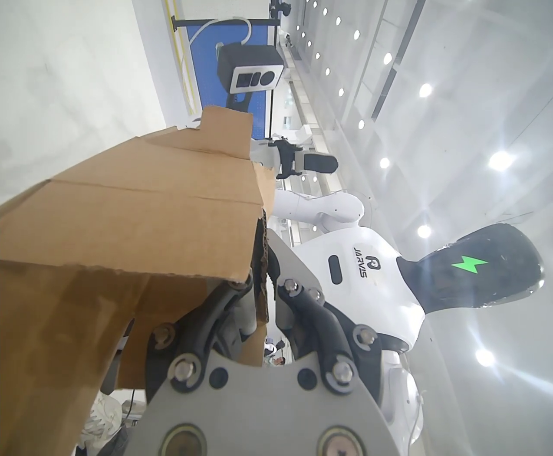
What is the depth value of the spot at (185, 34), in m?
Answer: 2.18
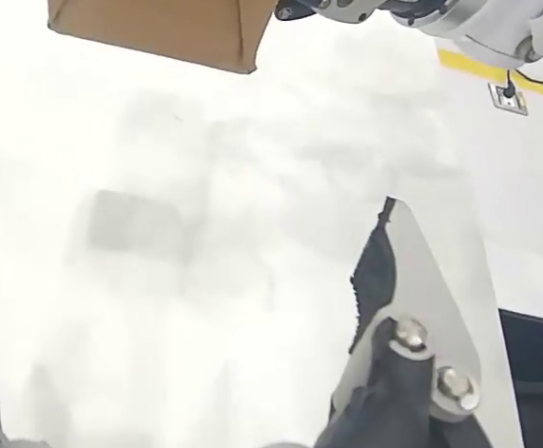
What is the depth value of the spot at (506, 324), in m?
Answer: 0.76
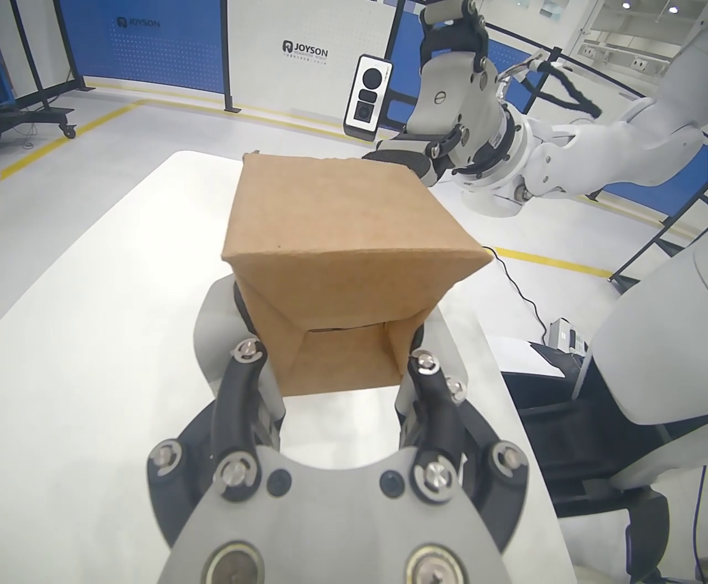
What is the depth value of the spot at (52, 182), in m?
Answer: 1.35
